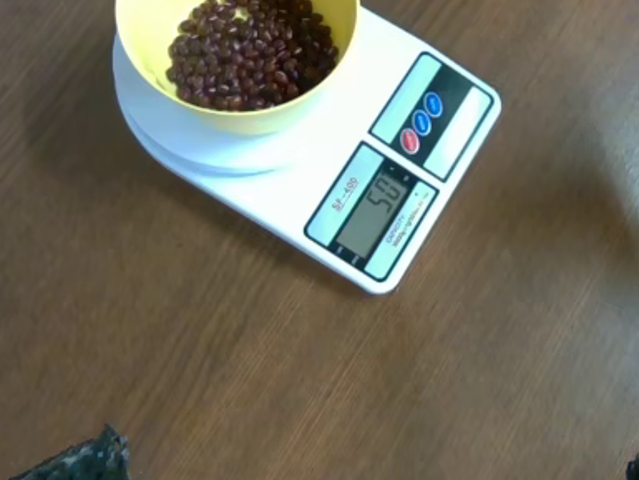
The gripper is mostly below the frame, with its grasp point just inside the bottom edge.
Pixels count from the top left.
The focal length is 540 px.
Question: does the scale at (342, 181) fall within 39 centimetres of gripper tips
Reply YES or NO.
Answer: YES.

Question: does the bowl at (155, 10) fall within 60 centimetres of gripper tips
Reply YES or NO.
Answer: YES.

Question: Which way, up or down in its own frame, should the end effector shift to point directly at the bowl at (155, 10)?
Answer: Up.

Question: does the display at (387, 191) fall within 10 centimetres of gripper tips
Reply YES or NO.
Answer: NO.

